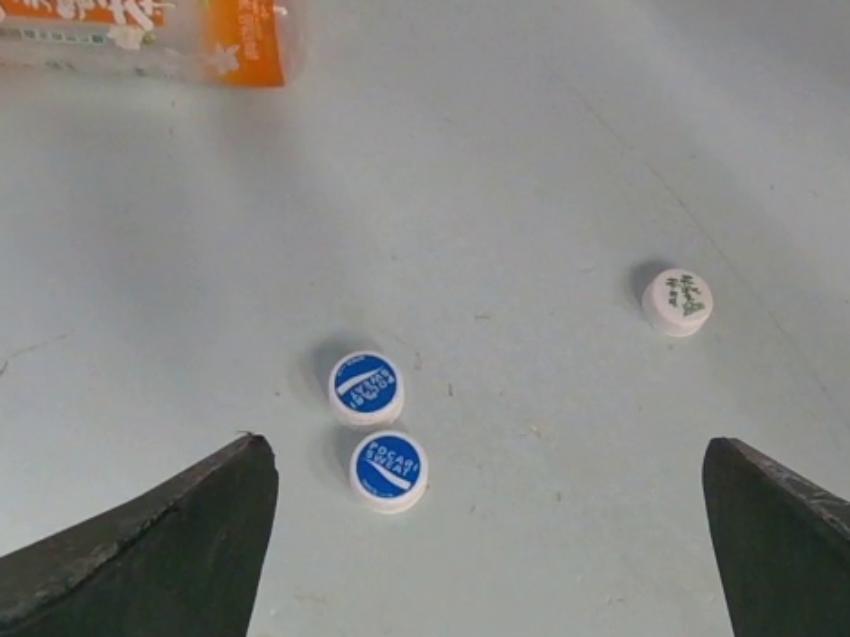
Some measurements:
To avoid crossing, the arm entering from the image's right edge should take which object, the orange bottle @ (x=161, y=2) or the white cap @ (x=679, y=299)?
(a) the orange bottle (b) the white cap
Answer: b
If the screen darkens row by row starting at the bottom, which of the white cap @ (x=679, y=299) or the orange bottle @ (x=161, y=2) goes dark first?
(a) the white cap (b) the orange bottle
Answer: a
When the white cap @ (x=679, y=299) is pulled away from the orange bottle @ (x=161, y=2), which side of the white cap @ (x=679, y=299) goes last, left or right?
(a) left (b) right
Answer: a
